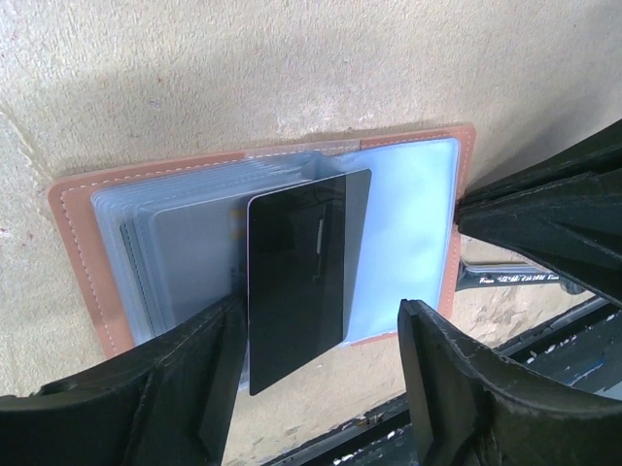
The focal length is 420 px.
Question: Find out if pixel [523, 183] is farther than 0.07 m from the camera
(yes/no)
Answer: yes

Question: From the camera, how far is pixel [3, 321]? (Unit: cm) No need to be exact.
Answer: 14

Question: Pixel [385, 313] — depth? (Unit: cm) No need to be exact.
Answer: 20

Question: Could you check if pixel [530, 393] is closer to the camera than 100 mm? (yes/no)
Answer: yes

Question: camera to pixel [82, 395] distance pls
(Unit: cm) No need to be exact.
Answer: 7

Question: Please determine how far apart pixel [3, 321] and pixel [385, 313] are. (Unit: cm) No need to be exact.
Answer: 15

